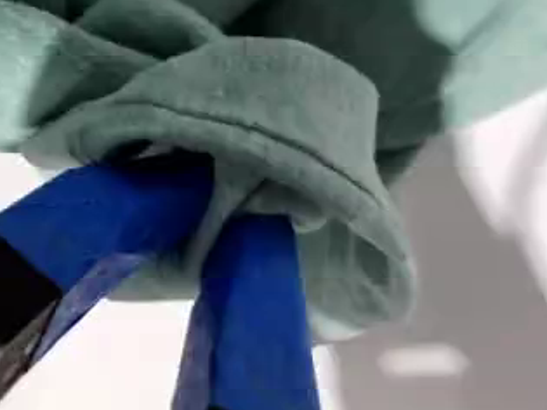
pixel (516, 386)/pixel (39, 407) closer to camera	pixel (516, 386)
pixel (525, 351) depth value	22.6 cm
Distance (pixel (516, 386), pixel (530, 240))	4.1 cm
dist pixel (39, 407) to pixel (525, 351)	18.1 cm
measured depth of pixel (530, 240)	21.7 cm
